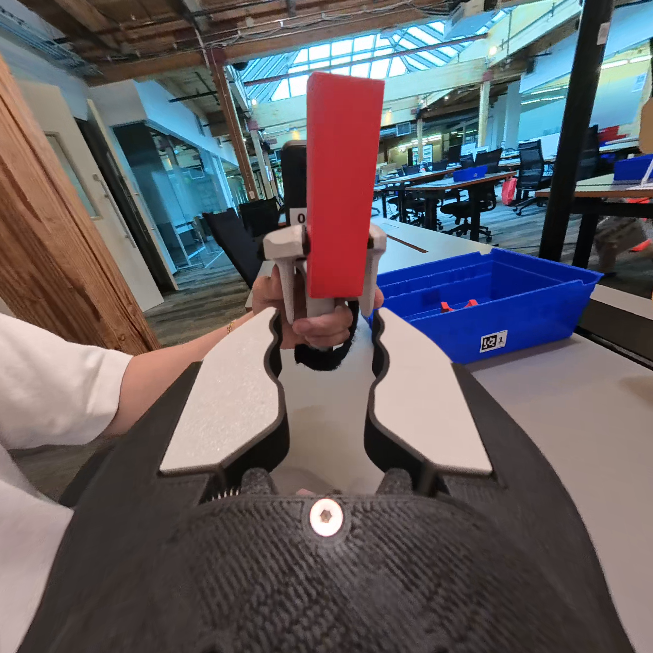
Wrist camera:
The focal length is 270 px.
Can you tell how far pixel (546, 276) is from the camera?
453 millimeters

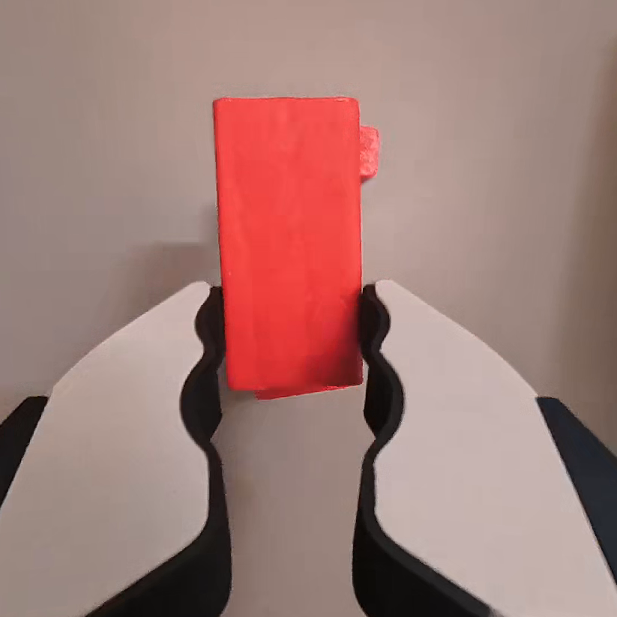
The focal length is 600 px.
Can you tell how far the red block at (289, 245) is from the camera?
127 millimeters

